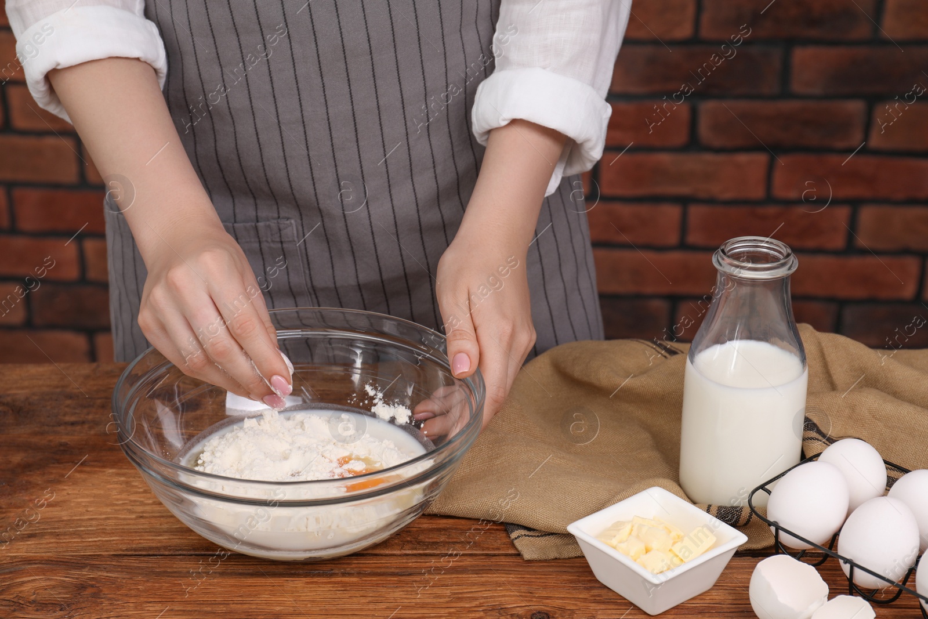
Q: How far is the glass milk bottle seen at (743,377) from me, looking through this camera? Give it in cm. Leave out the unit.
A: 80.2
Q: Find the distance between the clear glass bowl seen at (325,386) and the camera. Give it in cm. Leave out the unit.
A: 94.6
Q: what's the real distance the clear glass bowl seen at (325,386) to the white egg seen at (880,541)
Give it in cm. Leave out the unit.
A: 40.0
Q: With the white egg seen at (880,541) as zero, what's the depth of the point at (127,304)? Give it in cm. Leave out the unit.
A: 37.3
Q: Tell me the distance between the glass milk bottle seen at (743,377) and the point at (150,151). Give it in cm. Leave out the unit.
A: 42.5
Q: how far the point at (755,326) from the point at (198,352)
Give it in cm. Leave out the unit.
A: 34.8
